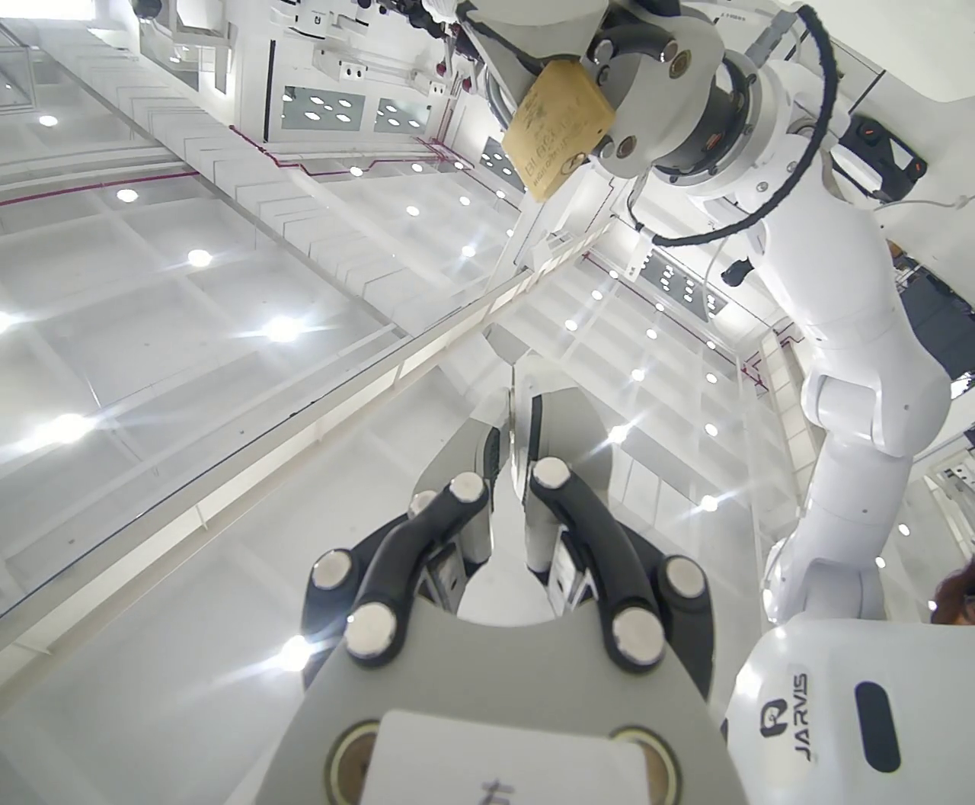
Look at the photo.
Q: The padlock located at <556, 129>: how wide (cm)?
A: About 4.1 cm
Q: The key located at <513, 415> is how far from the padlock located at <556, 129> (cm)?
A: About 10.7 cm
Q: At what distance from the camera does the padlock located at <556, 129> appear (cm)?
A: About 13.2 cm
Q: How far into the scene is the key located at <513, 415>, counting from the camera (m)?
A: About 0.117 m
